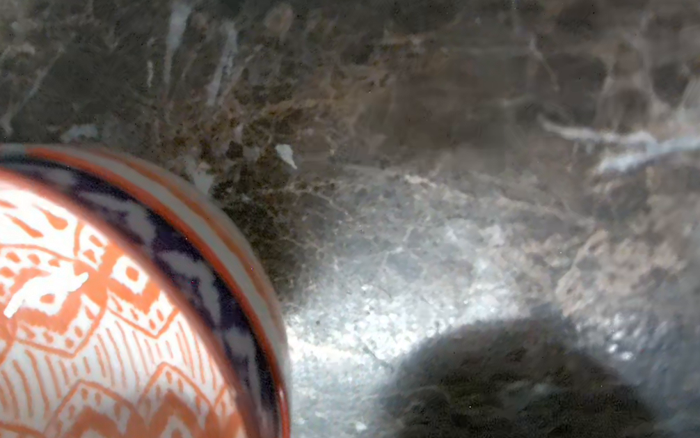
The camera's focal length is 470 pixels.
- For this image, determine the depth of the spot at pixel (26, 347). Answer in a sentence.
- As far as I can tell, the spot at pixel (26, 347) is 112 mm from the camera.
- What's the depth to the spot at pixel (479, 56)? Answer in a sentence.
- The camera sees the spot at pixel (479, 56) at a depth of 127 mm.
- What's the depth to the spot at pixel (603, 191)? Tell me briefly.
- The spot at pixel (603, 191) sits 136 mm from the camera.
- What's the distance from my viewpoint to the spot at pixel (104, 133)? Answer in a sentence.
- The spot at pixel (104, 133) is at a depth of 149 mm.
- Quick check: how far is the spot at pixel (603, 191) from the spot at pixel (511, 157)? Answer in a sentence.
- The straight-line distance between the spot at pixel (603, 191) and the spot at pixel (511, 157) is 24 mm.
- So is the spot at pixel (511, 157) further from the camera than 57 mm, would you say?
- yes
